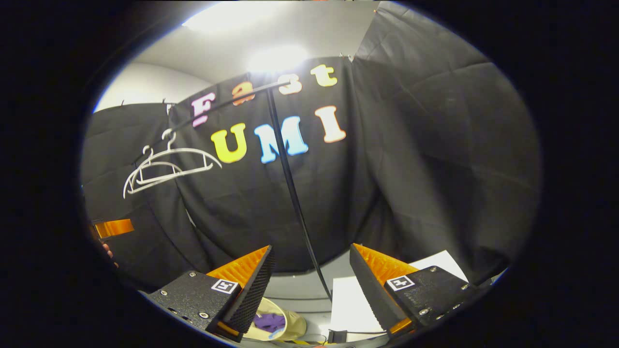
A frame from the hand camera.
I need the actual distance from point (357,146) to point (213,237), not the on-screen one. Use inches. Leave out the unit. 61.8
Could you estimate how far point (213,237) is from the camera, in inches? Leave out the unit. 45.1
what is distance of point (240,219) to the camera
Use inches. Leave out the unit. 44.8
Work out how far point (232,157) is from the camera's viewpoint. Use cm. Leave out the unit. 119.3
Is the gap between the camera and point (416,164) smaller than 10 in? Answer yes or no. no
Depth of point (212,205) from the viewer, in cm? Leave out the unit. 113.2
